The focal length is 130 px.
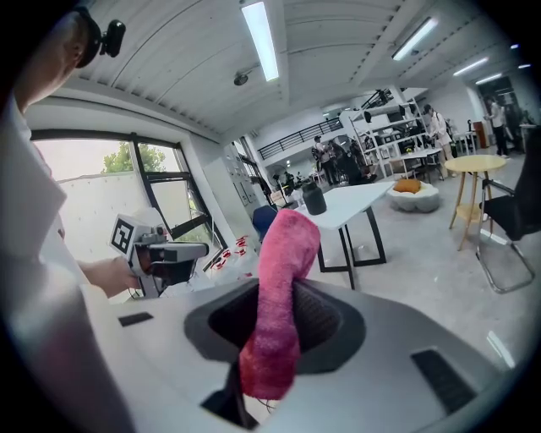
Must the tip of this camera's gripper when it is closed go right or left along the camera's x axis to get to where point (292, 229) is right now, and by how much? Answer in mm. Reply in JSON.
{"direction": "right", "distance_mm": 22}

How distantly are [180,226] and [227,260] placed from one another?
0.84 meters

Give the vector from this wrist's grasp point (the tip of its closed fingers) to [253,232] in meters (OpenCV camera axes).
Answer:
(-0.376, 0.262, 2.065)

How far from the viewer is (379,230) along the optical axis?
1.42 metres

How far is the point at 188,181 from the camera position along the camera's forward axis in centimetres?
200.2

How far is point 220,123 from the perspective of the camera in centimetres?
241.7

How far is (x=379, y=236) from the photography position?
2.991 feet

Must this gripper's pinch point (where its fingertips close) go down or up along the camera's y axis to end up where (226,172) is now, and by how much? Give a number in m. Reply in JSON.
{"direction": "up", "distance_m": 0.749}

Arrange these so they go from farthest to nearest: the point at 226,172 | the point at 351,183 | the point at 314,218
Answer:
1. the point at 351,183
2. the point at 226,172
3. the point at 314,218

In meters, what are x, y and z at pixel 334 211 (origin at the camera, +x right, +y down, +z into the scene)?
(0.376, -0.024, 0.770)

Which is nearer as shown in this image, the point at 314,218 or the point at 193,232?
the point at 314,218

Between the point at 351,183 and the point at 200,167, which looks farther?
the point at 351,183

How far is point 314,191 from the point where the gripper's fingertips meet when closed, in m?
0.76

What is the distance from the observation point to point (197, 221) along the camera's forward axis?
1.91m

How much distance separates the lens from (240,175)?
7.799ft

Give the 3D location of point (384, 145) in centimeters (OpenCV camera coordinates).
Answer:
(244.0, -156.7, 212.5)

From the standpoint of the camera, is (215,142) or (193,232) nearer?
(193,232)

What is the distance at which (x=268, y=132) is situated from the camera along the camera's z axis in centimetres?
458.4

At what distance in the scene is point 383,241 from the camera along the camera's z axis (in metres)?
1.22

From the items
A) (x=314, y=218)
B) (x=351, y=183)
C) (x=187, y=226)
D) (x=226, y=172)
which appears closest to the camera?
(x=314, y=218)

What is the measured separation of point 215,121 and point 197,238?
2472 millimetres

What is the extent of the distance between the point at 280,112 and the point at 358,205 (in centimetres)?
303.3

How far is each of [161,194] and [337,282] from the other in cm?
248.8

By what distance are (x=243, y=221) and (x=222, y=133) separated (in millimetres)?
2532

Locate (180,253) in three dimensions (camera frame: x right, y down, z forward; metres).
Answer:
(-0.167, 0.068, 0.189)

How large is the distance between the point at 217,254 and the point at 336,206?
6.738 ft

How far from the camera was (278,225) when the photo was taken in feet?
0.38
